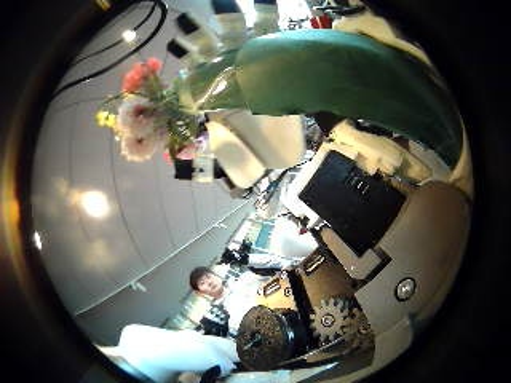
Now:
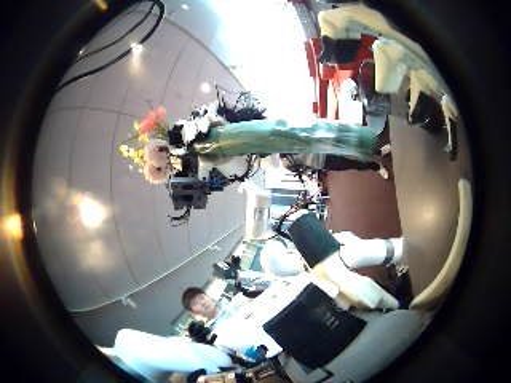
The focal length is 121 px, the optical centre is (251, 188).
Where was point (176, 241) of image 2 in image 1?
[183, 221]
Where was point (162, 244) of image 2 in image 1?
[169, 225]
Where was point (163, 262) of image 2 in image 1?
[171, 242]
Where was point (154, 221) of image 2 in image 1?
[159, 202]
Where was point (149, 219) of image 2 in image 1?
[154, 200]
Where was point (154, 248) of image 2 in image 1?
[161, 229]
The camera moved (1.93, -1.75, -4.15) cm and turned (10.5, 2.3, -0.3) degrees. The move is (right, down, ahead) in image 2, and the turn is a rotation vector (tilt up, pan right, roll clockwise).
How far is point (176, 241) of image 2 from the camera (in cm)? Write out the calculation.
In image 1: (183, 221)
Lens distortion: too large to triangulate
Estimated depth ~ 174.7 cm
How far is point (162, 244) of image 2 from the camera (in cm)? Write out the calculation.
In image 1: (169, 225)
Lens distortion: too large to triangulate
Estimated depth ~ 147.8 cm
